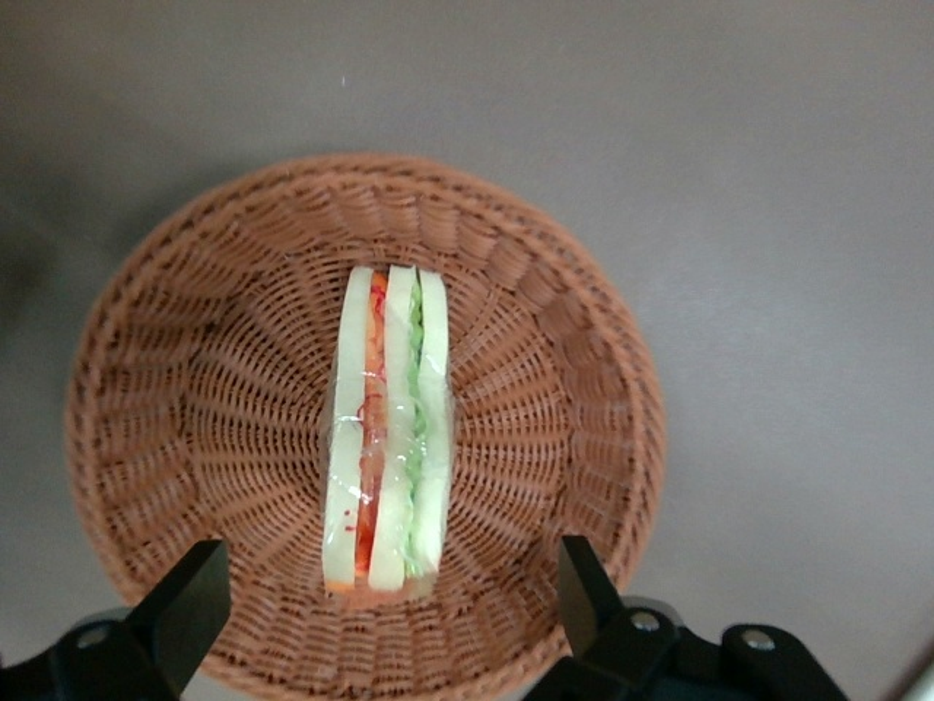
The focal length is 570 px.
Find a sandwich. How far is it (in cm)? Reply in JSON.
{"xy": [388, 430], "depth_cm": 23.5}
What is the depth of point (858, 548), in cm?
35.2
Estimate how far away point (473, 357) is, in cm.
30.7
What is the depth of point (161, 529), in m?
0.30
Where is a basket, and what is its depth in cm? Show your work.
Pixel: (175, 365)
Edges: (66, 427), (663, 427)
Apparent span = 663 − 66 = 597 px
Actual span ≈ 28.9 cm
Distance = focal length × actual span ÷ apparent span = 570 × 28.9 ÷ 597 = 27.6 cm
